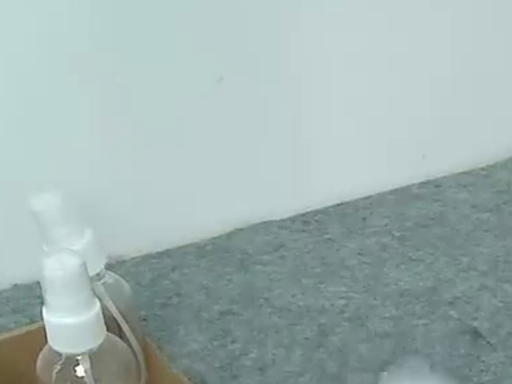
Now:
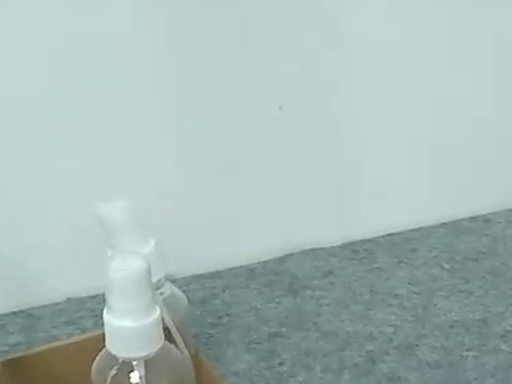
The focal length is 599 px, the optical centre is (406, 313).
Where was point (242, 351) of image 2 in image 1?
[194, 331]
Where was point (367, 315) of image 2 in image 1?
[318, 288]
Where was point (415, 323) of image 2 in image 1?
[365, 294]
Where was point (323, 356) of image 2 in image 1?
[275, 332]
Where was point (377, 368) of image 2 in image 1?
[328, 341]
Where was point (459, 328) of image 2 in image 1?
[409, 298]
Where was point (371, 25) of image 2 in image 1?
out of view
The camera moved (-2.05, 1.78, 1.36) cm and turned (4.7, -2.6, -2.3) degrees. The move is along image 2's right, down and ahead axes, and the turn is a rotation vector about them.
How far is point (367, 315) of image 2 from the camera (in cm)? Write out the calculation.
Same point in image 1: (318, 288)
Lens distortion: small
Corrected for the turn = (318, 288) rotated by (-4.7, 2.6, 2.3) degrees = (346, 334)
Disparity in x = 346 − 367 = -21 px
Pixels from centre = 346 − 406 = -60 px
Depth = (focal length × move right − pixels from centre × move ahead) / disparity = (599 × (-2.05) − (-60) × 1.36) / (-21) = (-1227.95 − (-81.6)) / (-21) = -1146.35 / (-21) = 54.6 cm
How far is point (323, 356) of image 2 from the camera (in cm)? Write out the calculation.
Same point in image 1: (275, 332)
Lens distortion: small
Corrected for the turn = (275, 332) rotated by (-4.7, 2.6, 2.3) degrees = (301, 376)
Disparity in x = 301 − 323 = -22 px
Pixels from centre = 301 − 406 = -105 px
Depth = (focal length × move right − pixels from centre × move ahead) / disparity = (599 × (-2.05) − (-105) × 1.36) / (-22) = (-1227.95 − (-142.8)) / (-22) = -1085.15 / (-22) = 49.3 cm
